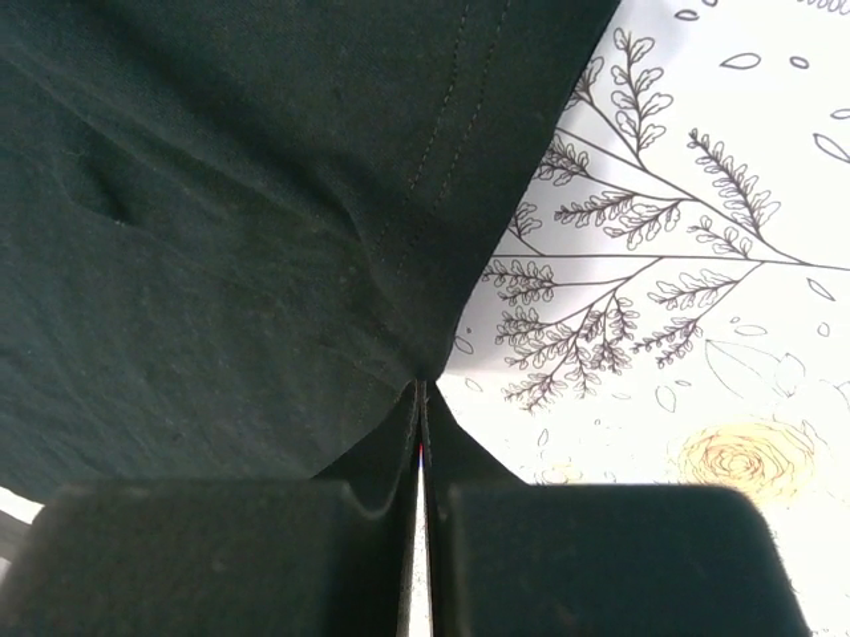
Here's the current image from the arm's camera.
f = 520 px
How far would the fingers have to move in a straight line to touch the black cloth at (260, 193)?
6.8 cm

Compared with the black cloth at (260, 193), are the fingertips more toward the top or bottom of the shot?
bottom

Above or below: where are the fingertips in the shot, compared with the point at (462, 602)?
above

